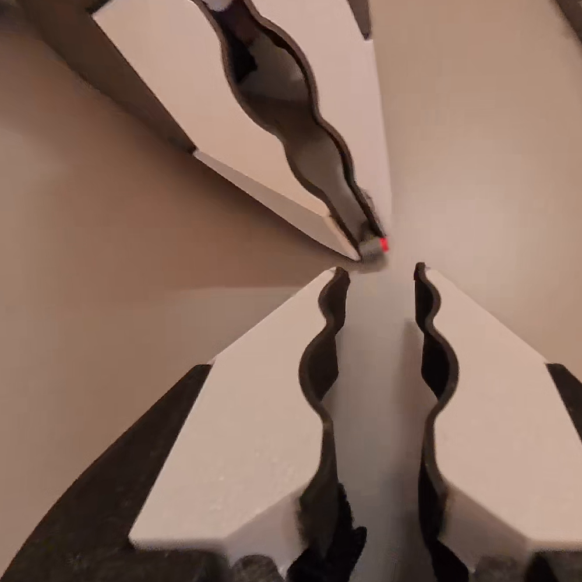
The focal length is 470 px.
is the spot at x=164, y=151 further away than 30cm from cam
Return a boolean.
False
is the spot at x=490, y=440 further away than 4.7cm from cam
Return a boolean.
True
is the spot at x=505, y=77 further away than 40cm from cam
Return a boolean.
False
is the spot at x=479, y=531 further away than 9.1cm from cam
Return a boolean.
False
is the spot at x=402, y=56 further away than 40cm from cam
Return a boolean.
False
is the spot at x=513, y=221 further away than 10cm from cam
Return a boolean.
True
